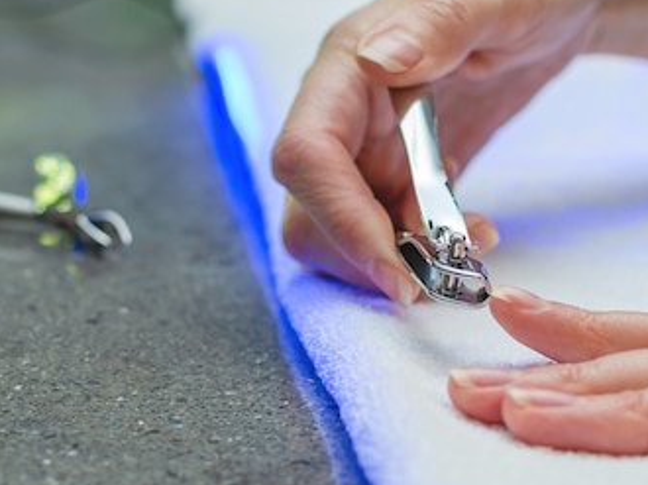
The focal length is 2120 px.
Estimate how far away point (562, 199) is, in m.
0.730
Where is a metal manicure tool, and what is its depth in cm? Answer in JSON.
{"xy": [16, 207], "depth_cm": 72.9}
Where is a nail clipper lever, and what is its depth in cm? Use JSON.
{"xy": [438, 218], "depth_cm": 59.1}
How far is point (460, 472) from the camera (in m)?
0.496
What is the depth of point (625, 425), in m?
0.516
